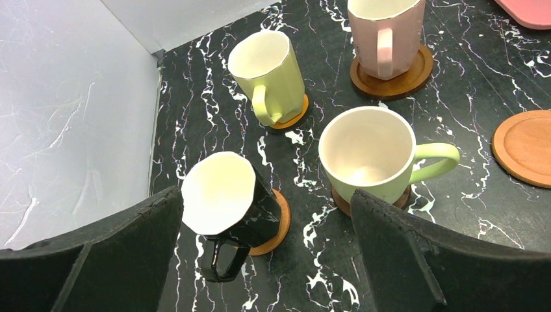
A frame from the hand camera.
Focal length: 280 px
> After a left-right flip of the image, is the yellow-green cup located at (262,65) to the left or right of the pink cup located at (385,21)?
Right
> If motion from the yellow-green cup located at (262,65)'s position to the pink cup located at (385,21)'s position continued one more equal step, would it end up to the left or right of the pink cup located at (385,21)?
Right
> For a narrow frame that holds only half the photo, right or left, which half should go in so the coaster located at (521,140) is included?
Right
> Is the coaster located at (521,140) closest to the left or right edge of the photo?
Right
